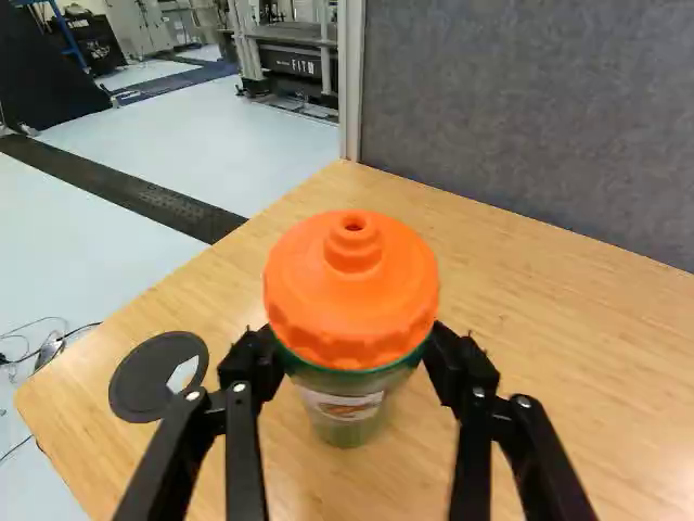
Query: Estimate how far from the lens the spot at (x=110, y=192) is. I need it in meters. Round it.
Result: 1.77
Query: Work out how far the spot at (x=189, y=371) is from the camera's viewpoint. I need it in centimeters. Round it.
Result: 27
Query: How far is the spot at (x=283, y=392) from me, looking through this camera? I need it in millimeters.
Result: 257
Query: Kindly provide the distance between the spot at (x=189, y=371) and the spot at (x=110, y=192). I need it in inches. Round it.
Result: 89
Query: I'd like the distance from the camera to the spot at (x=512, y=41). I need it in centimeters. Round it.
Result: 34
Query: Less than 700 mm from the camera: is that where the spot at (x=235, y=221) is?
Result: No.
